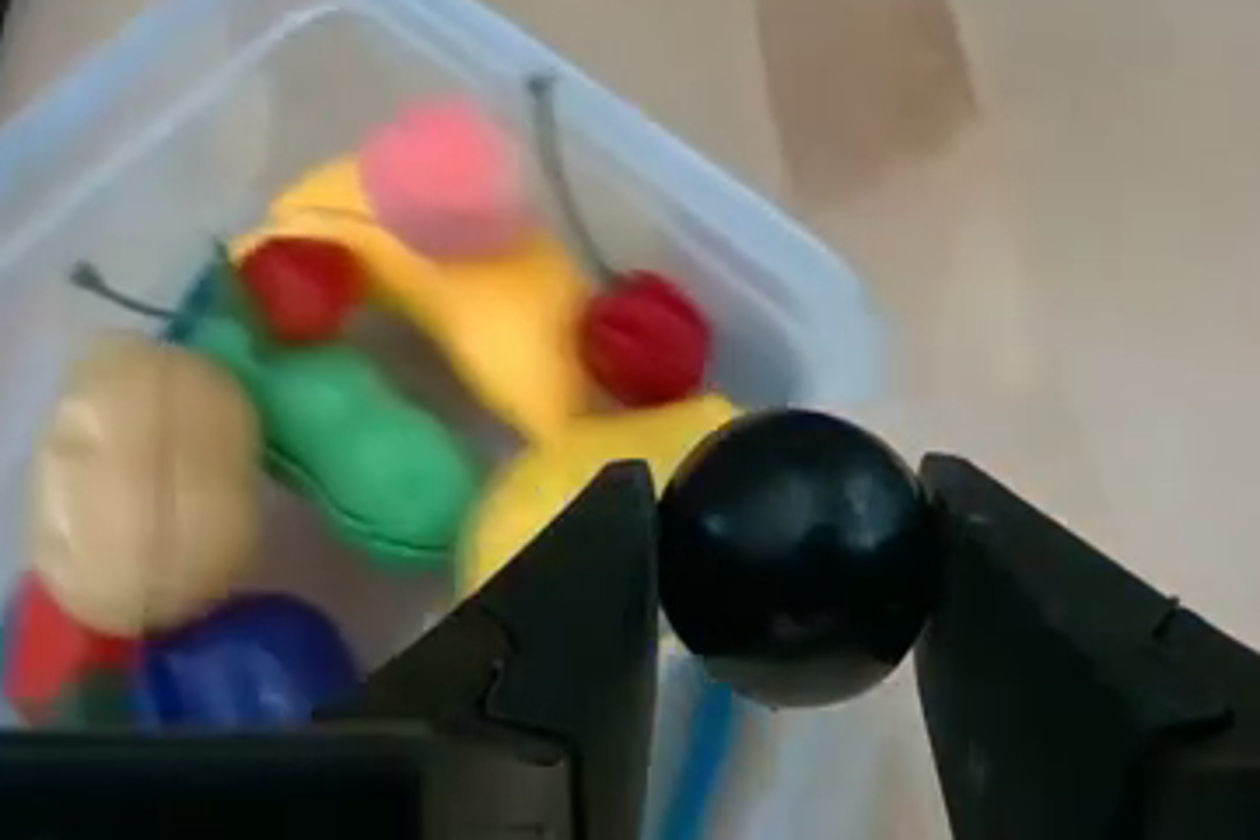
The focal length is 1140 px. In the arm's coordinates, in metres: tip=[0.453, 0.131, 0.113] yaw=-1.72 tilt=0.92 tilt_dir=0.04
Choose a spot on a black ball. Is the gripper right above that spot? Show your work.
Black ball: pixel (789, 554)
Spot straight below the gripper: (791, 513)
Offset right in the picture ~ 0.003 m
Offset up in the picture ~ -0.011 m
Picture right, in the arm's axes = (cos(yaw), sin(yaw)) = (cos(-1.72), sin(-1.72)) = (-0.149, -0.989)
Picture up, in the arm's axes = (-sin(yaw), cos(yaw)) = (0.989, -0.149)
Move = offset right * picture right + offset up * picture up = 0.003 * (-0.149, -0.989) + (-0.011) * (0.989, -0.149) = (-0.011, -0.001) m
Target = tip + move = (0.453, 0.131) + (-0.011, -0.001) = (0.442, 0.130) m
Distance to move = sqrt((-0.011)**2 + (-0.001)**2) = 0.011 m
Lined up (within 0.02 m)? 0.011 < 0.02, so yes
